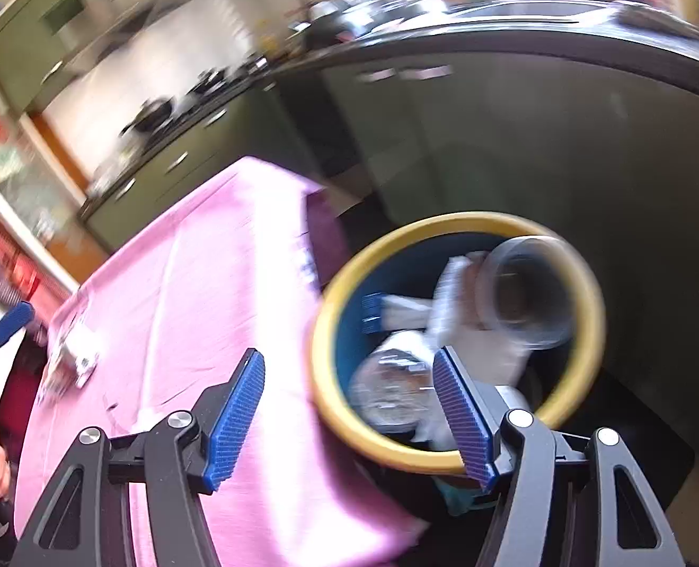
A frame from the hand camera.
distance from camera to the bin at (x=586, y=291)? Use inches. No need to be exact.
8 inches
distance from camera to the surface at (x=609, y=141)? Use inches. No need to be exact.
12 inches
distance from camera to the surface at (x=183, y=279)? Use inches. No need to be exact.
14 inches
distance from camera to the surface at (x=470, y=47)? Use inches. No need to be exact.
15 inches
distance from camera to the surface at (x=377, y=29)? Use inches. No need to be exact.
33 inches
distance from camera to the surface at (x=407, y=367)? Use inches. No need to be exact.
9 inches
